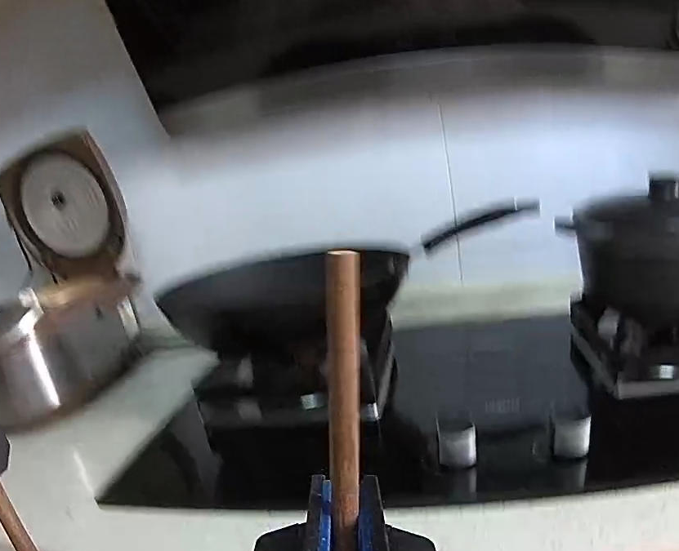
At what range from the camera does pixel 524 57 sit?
66.2 cm

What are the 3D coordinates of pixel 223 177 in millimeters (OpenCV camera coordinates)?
(-203, -179, 873)

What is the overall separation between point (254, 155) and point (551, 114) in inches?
19.87

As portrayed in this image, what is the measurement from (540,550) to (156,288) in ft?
2.759

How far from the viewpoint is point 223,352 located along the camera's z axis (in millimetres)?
563

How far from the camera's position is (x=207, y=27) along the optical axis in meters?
0.649

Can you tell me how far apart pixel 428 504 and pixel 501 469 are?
7.3 cm

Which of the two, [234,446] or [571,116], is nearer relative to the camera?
[234,446]

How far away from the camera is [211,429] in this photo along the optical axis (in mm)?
541

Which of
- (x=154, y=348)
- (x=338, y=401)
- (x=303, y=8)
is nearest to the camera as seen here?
(x=338, y=401)

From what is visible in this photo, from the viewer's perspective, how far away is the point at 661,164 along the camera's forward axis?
2.427 ft

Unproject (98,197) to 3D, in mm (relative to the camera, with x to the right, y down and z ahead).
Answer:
(-414, -149, 805)

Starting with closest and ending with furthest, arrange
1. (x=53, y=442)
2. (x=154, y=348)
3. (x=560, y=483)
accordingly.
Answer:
(x=560, y=483) < (x=53, y=442) < (x=154, y=348)

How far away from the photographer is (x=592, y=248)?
0.499m

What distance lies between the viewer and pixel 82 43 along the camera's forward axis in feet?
2.781

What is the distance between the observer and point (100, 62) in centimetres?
85.3

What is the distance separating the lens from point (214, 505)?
40.2 centimetres

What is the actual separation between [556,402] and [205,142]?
0.704 metres

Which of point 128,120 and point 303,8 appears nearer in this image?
point 303,8

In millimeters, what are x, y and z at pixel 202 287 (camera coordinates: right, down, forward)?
(-183, 13, 663)

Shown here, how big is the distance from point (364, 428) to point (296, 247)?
17.64 inches

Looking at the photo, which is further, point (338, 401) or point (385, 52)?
point (385, 52)

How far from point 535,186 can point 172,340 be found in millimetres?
705
